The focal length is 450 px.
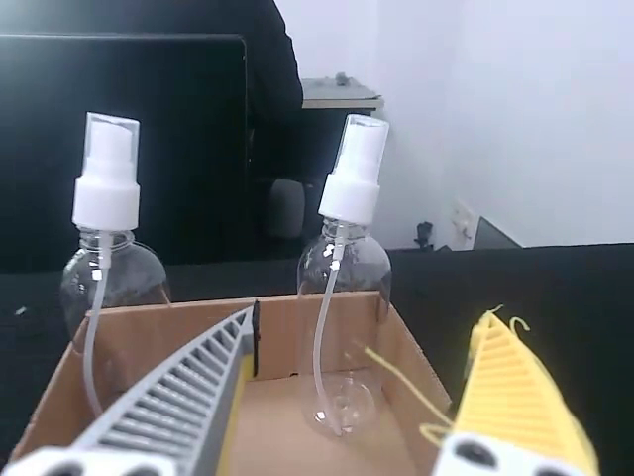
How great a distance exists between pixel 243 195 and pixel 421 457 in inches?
16.35

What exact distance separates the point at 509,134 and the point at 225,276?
3.514 feet

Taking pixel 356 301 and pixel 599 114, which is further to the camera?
pixel 599 114

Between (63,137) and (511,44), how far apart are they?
1094 millimetres

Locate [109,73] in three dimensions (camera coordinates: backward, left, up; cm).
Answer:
(-47.3, 20.5, 16.6)

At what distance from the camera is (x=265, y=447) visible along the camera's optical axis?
22.3 cm

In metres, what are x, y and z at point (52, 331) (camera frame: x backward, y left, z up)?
(-0.310, 0.173, -0.068)

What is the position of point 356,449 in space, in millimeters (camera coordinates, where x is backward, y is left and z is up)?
(-223, -25, -107)

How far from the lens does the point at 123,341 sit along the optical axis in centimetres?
19.5

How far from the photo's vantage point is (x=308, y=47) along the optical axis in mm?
1565

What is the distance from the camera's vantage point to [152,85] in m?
0.485

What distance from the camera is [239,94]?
0.512 metres

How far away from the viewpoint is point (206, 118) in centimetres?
51.4

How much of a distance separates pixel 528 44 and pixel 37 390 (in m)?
1.208

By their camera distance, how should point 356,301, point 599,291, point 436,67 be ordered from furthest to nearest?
point 436,67 > point 599,291 > point 356,301

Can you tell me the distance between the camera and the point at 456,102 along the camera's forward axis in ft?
4.706

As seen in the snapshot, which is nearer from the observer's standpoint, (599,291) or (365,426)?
(365,426)

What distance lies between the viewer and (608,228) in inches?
36.24

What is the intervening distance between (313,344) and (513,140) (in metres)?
1.153

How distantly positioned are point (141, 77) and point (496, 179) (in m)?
1.089

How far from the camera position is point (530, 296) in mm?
359

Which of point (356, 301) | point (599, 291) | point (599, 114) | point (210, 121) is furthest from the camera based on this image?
point (599, 114)

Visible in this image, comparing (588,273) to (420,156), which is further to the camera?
(420,156)
